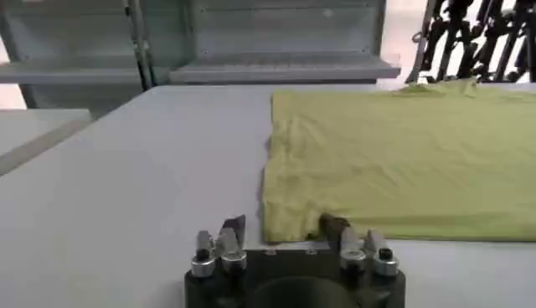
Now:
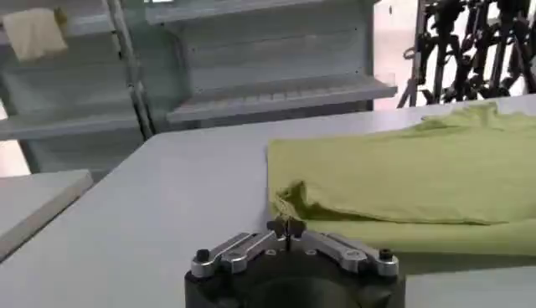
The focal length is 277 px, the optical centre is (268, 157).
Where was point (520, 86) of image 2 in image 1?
[524, 81]
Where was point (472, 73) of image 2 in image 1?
[478, 63]
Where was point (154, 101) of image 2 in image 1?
[158, 60]
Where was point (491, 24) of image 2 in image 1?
[505, 14]
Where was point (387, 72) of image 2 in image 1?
[393, 53]
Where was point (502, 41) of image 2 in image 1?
[513, 33]
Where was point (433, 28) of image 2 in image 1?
[445, 11]
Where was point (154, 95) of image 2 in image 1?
[158, 54]
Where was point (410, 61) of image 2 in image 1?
[416, 45]
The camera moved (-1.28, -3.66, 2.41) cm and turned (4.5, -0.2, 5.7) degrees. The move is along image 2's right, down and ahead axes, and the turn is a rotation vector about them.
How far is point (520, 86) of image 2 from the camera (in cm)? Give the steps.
Same point in image 1: (524, 81)
Lens distortion: small
Without the rotation = (524, 81) rotated by (-4.5, 0.2, -5.7) degrees = (513, 79)
Shift in x = 513 - 520 = -7 px, too small to triangulate
Estimated depth: about 127.2 cm
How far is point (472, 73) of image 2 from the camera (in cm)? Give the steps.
Same point in image 1: (478, 63)
Lens distortion: small
Without the rotation = (478, 63) rotated by (-4.5, 0.2, -5.7) degrees = (465, 67)
Shift in x = 465 - 472 = -7 px, too small to triangulate
Estimated depth: about 115.5 cm
